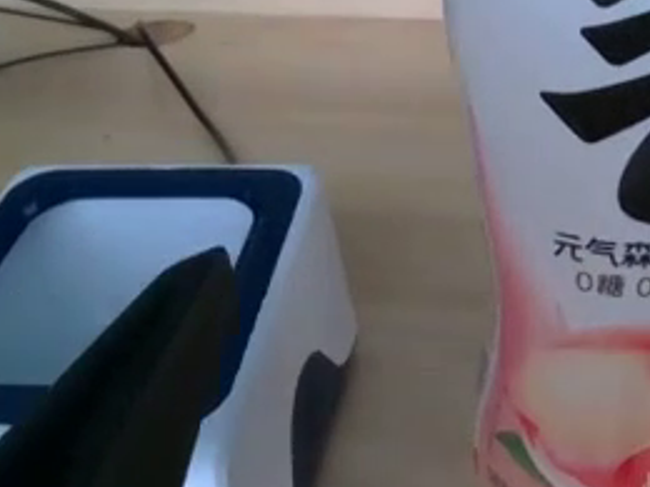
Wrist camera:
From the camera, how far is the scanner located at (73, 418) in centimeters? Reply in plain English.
The depth is 8.8cm.
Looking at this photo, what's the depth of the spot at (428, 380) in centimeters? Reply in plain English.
The spot at (428, 380) sits about 25.8cm away.
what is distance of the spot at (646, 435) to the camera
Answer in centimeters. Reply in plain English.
Around 14.7cm.
